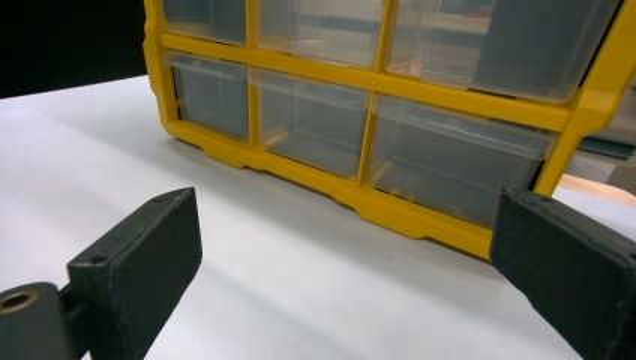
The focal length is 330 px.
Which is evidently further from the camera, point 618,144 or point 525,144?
point 618,144

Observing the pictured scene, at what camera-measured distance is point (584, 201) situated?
330 millimetres

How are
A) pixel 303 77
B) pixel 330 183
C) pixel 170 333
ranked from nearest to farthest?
1. pixel 170 333
2. pixel 303 77
3. pixel 330 183

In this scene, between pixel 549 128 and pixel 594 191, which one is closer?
pixel 549 128

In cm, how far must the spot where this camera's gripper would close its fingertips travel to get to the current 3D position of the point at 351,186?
17.0

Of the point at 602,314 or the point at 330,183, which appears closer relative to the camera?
the point at 602,314

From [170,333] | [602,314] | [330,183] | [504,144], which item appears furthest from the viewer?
[330,183]

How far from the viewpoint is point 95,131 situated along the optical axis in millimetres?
402

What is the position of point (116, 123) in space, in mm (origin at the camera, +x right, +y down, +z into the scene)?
(-266, -74, 428)

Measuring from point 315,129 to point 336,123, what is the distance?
0.92 inches

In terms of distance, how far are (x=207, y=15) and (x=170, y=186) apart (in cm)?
16.4

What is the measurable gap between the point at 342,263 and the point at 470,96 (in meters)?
0.140

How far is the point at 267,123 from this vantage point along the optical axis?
317mm

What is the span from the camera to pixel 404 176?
0.263m

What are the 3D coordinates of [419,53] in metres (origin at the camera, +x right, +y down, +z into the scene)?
(0.069, -0.085, 0.219)

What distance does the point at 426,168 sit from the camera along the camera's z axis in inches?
9.85

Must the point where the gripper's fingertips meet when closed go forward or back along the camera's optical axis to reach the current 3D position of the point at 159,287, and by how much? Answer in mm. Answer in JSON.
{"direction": "back", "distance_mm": 43}

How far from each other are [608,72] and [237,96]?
277 millimetres

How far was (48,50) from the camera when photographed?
31.43 inches

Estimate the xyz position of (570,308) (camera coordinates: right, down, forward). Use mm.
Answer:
(55, 28, 71)

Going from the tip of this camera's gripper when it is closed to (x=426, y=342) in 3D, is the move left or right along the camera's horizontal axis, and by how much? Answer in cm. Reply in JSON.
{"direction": "right", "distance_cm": 5.3}

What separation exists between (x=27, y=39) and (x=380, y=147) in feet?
3.081

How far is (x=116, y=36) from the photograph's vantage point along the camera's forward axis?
89.3cm

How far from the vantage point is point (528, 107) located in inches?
7.47

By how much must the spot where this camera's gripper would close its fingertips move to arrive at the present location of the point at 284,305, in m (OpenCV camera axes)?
(-0.029, 0.070, 0.087)

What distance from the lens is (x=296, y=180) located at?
31.1 cm

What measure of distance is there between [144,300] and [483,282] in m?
0.224
